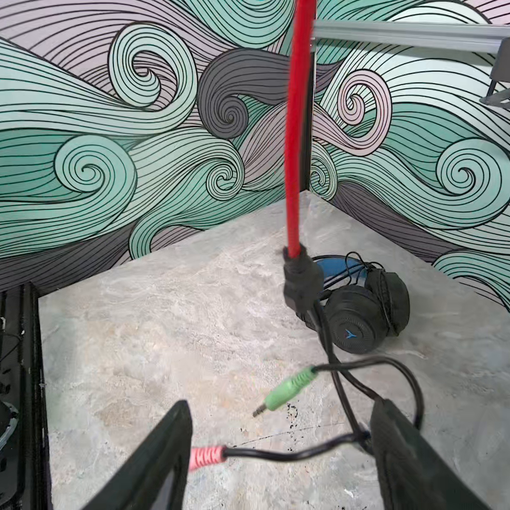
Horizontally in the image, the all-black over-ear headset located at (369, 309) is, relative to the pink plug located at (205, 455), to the right.
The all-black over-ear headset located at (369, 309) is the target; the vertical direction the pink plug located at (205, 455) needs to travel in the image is up.
